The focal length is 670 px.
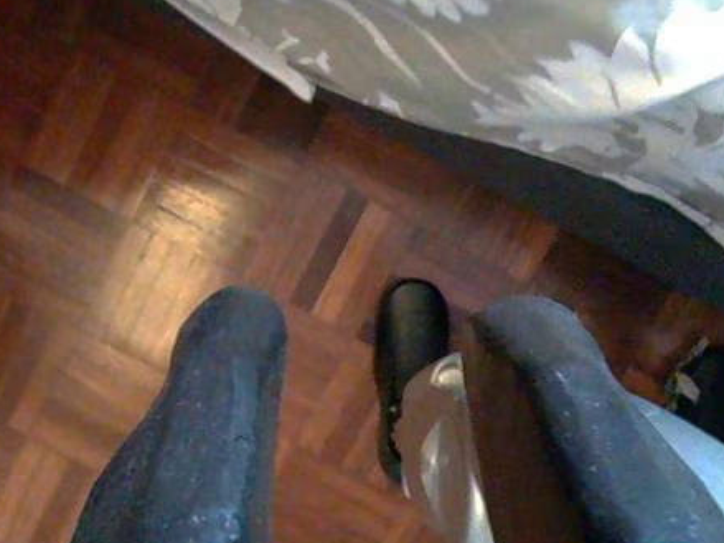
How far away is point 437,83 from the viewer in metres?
0.34

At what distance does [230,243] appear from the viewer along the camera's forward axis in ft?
2.15

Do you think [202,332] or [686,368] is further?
[686,368]

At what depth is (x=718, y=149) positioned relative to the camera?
28.1 centimetres

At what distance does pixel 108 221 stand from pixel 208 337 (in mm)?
622

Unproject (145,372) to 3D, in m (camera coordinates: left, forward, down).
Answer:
(0.220, 0.665, 0.103)

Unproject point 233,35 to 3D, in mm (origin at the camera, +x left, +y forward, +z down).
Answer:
(81, 419, -148)

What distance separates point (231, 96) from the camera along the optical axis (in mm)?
644

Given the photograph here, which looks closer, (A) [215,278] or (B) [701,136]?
(B) [701,136]

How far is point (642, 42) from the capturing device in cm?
25.2

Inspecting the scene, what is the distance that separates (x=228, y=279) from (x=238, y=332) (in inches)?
23.21

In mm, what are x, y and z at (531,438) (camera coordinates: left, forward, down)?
(-18, 73, 18)

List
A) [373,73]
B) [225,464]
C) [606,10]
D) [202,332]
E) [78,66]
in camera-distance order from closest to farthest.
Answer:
1. [225,464]
2. [202,332]
3. [606,10]
4. [373,73]
5. [78,66]

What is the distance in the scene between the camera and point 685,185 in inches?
13.19

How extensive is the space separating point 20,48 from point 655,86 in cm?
60.2

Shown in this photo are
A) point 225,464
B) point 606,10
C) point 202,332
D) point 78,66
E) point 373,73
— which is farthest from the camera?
point 78,66

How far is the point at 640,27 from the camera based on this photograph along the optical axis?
0.25 metres

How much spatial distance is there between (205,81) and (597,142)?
0.42m

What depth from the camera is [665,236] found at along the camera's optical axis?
467mm

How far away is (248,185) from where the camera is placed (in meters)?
0.65

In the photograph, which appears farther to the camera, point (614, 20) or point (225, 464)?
point (614, 20)

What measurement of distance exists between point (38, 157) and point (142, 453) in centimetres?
67.1

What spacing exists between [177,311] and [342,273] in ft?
0.56
